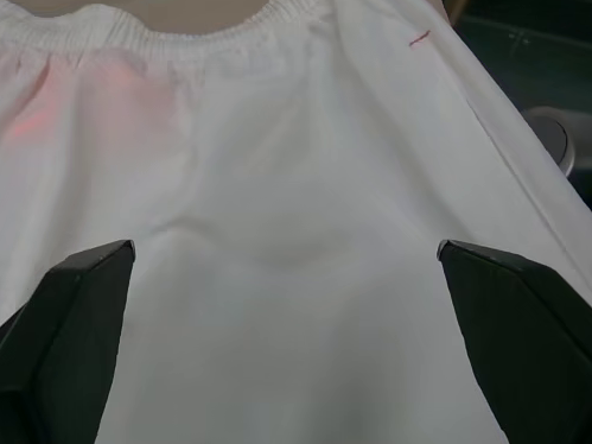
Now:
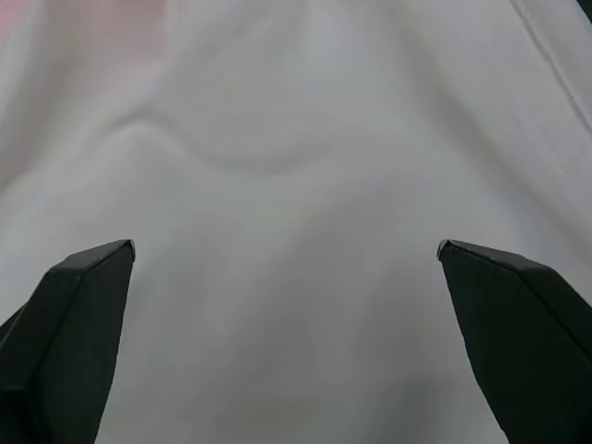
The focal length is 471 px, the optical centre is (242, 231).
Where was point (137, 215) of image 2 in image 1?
[167, 300]
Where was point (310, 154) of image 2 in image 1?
[315, 233]
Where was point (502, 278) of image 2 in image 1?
on the gripper
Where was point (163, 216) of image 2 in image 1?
[191, 299]
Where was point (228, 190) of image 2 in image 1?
[247, 271]
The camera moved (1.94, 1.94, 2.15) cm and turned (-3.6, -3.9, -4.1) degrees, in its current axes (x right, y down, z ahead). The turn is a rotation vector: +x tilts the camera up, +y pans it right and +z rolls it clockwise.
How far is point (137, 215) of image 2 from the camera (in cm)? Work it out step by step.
Same point in image 1: (167, 300)
Lens distortion: small
With the camera's turn undone = (167, 300) rotated by (3.6, 3.9, 4.1) degrees = (196, 265)
Parallax in x = 196 - 137 = 59 px
Pixels from centre = 196 - 242 = -46 px
Depth = (focal length * move right - pixels from centre * move ahead) / parallax = (471 * 1.94 - (-46) * 2.15) / 59 = (913.74 - (-98.9)) / 59 = 1012.64 / 59 = 17.2 cm
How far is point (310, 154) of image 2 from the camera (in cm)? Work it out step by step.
Same point in image 1: (315, 233)
Lens distortion: small
With the camera's turn undone = (315, 233) rotated by (3.6, 3.9, 4.1) degrees = (349, 210)
Parallax in y = 210 - 154 = 56 px
Pixels from centre = 210 - 231 = -21 px
Depth = (focal length * move down - pixels from centre * move ahead) / parallax = (471 * 1.94 - (-21) * 2.15) / 56 = (913.74 - (-45.15)) / 56 = 958.89 / 56 = 17.1 cm
